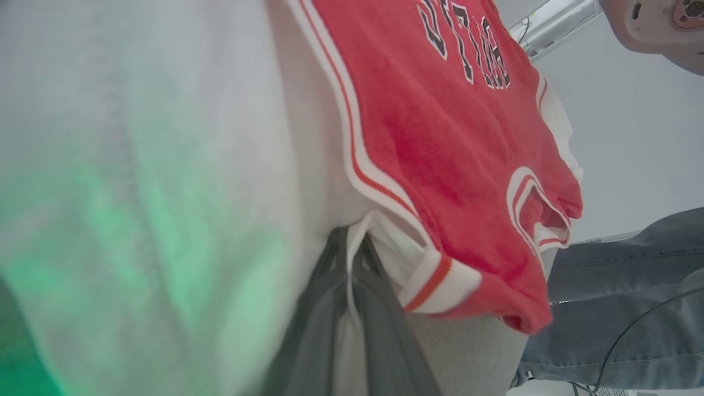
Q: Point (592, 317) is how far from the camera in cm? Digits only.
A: 46.6
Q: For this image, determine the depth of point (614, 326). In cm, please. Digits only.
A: 44.2
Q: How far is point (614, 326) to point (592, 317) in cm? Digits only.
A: 3.3
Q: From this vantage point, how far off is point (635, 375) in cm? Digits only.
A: 41.3
